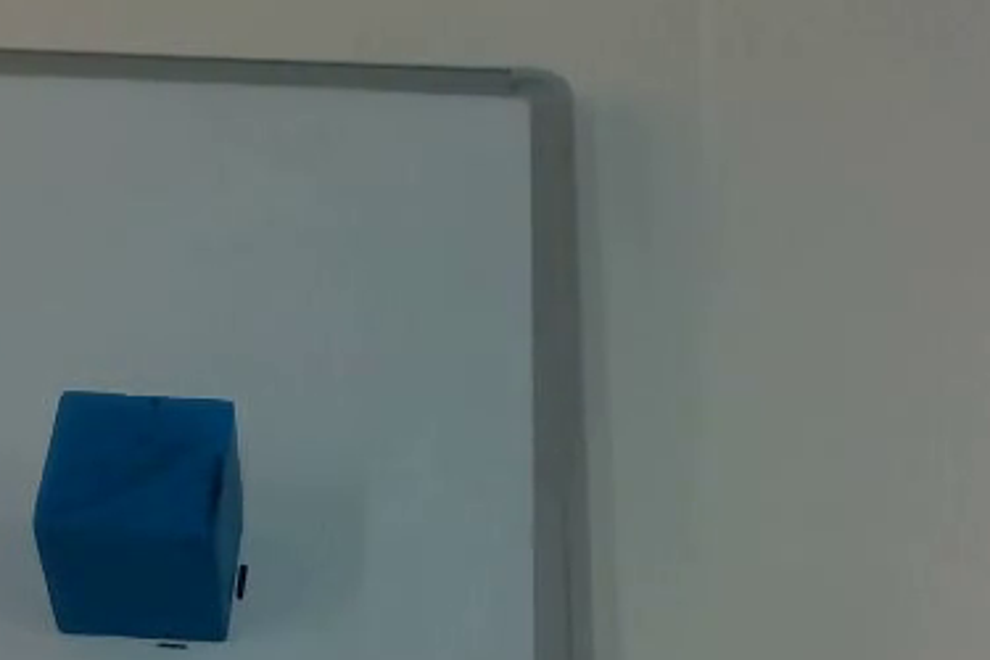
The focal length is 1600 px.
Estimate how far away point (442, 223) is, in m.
0.583
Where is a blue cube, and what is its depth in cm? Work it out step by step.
Location: (143, 505)
Opposite edges: (131, 635), (145, 398)
Apparent size = √((145 - 131)² + (635 - 398)²) = 237 px
Real size ≈ 6.7 cm
Depth = focal length · real size / apparent size = 1600 · 6.7 / 237 = 45.2 cm
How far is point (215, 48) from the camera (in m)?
0.654
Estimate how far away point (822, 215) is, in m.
0.590
